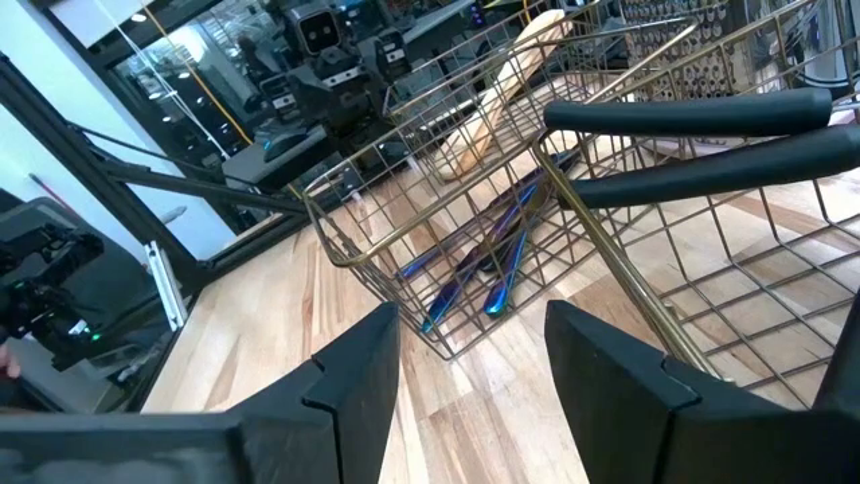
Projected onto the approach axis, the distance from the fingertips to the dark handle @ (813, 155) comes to 7 cm.
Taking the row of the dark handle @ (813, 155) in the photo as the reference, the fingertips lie below it.
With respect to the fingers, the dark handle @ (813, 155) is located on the right.
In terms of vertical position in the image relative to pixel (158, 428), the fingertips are further up.
